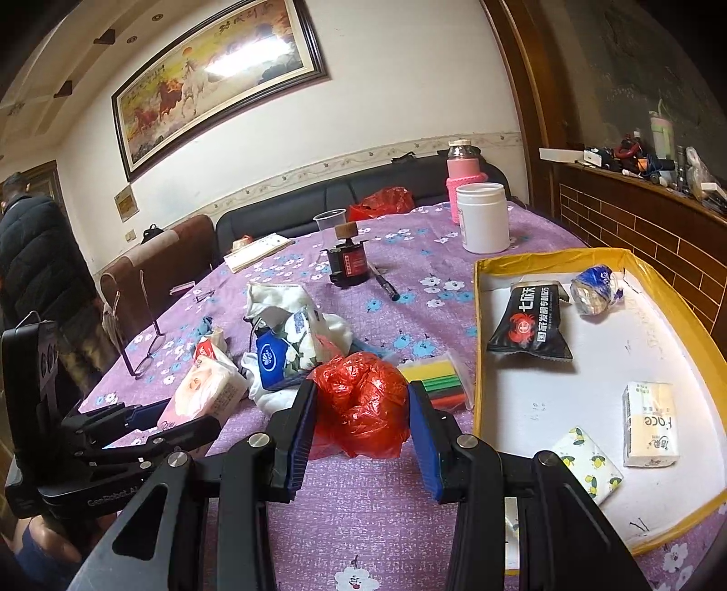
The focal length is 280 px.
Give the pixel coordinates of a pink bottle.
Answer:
(460, 181)

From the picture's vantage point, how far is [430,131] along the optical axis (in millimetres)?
1438

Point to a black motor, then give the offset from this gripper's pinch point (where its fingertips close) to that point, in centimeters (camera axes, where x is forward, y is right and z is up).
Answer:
[347, 264], offset (27.6, -1.7, 10.9)

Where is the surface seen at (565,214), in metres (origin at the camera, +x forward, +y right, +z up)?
(1.004, 0.994, 0.474)

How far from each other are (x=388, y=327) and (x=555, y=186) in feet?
4.490

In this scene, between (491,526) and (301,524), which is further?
(301,524)

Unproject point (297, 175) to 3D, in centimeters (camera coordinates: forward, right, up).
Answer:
(165.2, -39.9, 91.3)

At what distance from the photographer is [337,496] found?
161 mm

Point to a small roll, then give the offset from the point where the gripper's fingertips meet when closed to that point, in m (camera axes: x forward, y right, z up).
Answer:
(591, 290), offset (0.079, 0.234, 0.060)

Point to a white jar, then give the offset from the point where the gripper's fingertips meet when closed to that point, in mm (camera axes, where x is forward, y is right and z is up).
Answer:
(484, 218), offset (252, 192, 183)

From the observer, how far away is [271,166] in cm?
162.6

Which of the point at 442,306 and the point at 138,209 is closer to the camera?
the point at 442,306

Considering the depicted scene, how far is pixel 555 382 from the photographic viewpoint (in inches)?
7.17

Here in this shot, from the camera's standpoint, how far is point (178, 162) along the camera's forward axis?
1585 mm

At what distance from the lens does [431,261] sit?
0.414m

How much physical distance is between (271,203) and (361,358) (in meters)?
1.732

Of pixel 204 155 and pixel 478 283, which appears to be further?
pixel 204 155

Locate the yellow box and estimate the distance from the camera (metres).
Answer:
[477,327], 0.213 metres

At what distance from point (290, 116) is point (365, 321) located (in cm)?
175.6

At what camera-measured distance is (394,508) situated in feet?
0.477

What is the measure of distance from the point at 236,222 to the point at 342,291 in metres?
1.560

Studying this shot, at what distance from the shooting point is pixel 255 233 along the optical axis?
1.611 metres

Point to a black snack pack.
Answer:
(531, 327)
